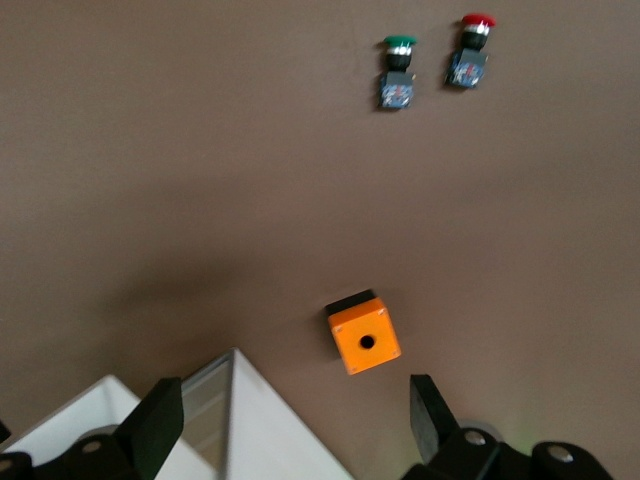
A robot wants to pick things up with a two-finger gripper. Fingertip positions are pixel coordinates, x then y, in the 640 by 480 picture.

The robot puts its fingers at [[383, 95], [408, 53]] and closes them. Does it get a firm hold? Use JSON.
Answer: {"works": false, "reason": "too_narrow"}

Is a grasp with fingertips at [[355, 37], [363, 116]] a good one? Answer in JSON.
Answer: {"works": false, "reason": "misses"}

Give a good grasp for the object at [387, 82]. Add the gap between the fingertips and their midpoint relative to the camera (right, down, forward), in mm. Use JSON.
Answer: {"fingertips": [[373, 72], [418, 76]], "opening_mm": 56, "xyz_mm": [89, -202, 467]}

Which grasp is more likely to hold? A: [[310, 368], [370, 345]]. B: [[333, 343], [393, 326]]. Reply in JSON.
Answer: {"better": "B", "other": "finger_hits_object"}

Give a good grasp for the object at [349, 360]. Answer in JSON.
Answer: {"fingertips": [[331, 342], [392, 318]]}

